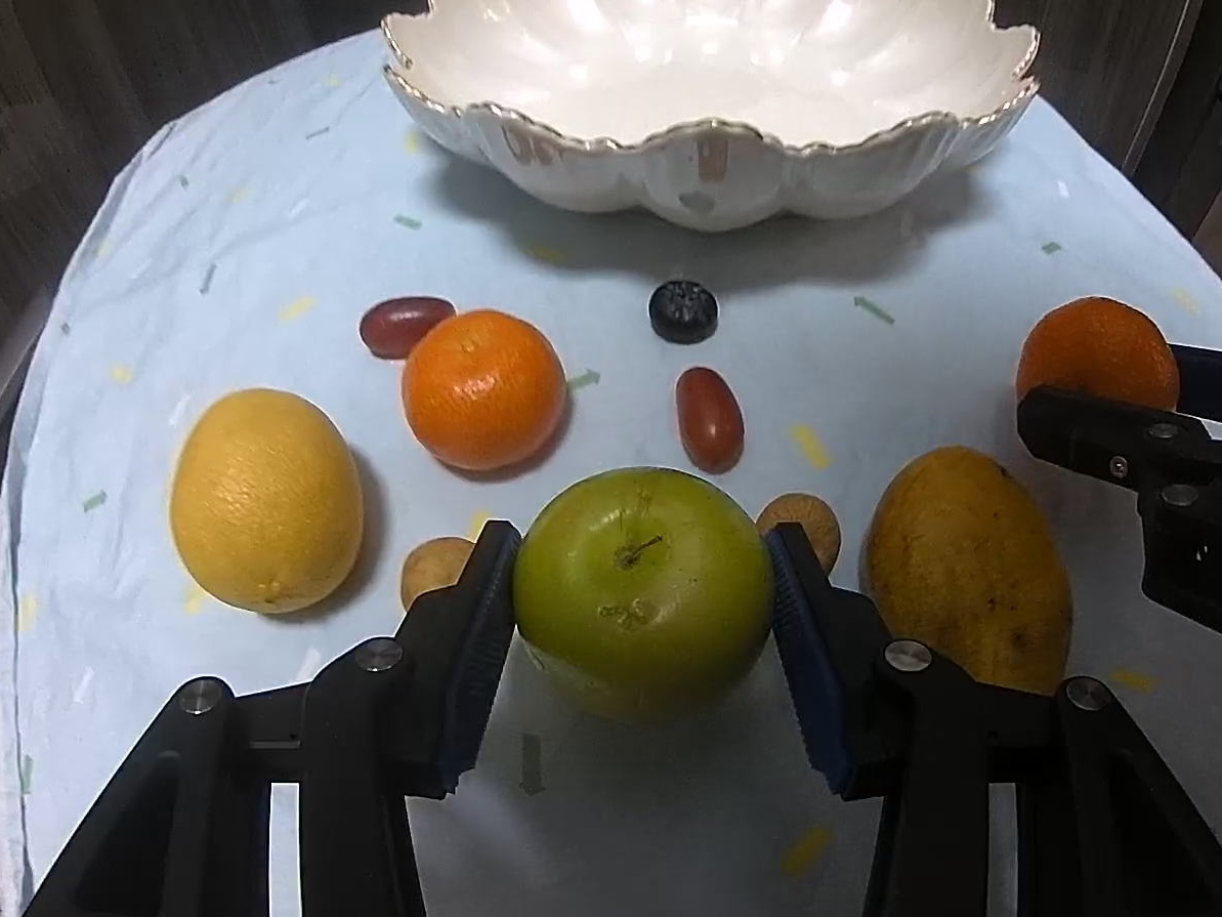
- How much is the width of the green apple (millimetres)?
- 43 mm
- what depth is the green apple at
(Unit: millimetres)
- 92 mm
